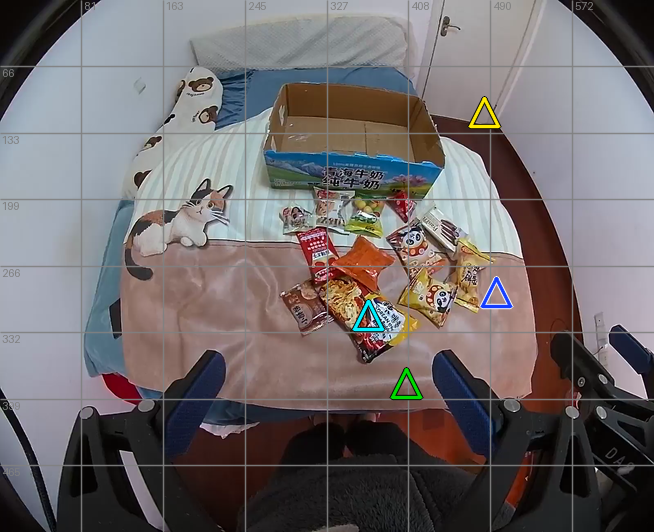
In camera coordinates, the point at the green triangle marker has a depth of 35.8 centimetres.
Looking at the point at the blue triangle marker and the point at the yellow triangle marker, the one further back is the point at the yellow triangle marker.
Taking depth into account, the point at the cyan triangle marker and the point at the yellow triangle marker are 170.7 centimetres apart.
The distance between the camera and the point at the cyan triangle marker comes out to 38.5 centimetres.
